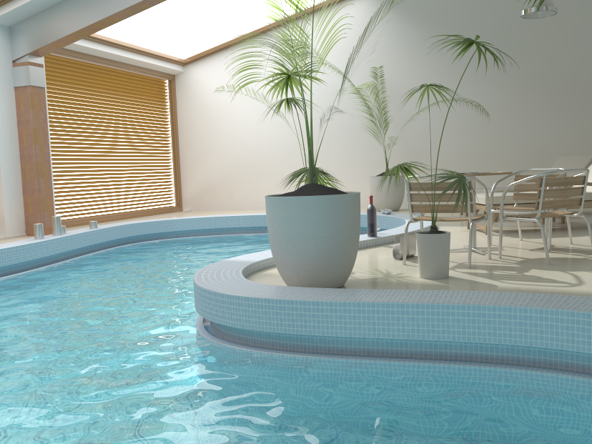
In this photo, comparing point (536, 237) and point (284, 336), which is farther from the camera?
point (536, 237)

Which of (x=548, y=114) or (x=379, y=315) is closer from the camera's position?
(x=379, y=315)

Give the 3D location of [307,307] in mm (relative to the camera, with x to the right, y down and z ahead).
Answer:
(63, 483, 3596)

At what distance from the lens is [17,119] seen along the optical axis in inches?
368

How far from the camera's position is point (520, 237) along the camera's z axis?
6498 mm

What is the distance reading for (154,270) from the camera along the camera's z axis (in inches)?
284

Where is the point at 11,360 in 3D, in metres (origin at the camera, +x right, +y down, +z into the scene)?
(-1.72, 0.84, 3.82)

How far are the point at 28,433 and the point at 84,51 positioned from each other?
31.4 ft

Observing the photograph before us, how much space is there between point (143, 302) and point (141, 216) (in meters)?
7.55

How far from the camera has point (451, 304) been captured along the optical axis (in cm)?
334

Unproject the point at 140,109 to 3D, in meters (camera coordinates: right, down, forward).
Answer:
(-3.22, -2.34, 13.18)

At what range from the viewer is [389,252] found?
6.05m

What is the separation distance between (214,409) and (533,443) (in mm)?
1367

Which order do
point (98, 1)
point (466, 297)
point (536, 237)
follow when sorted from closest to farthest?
1. point (466, 297)
2. point (536, 237)
3. point (98, 1)

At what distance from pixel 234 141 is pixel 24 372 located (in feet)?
34.1

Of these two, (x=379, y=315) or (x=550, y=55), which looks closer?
(x=379, y=315)

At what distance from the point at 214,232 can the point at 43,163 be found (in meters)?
3.02

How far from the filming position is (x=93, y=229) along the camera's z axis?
9.13 meters

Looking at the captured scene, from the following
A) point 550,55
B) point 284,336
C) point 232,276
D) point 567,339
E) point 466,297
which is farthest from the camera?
point 550,55

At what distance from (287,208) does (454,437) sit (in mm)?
2000

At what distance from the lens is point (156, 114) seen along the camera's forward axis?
45.0ft

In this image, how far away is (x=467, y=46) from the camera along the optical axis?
447 centimetres

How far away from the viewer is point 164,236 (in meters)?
10.7
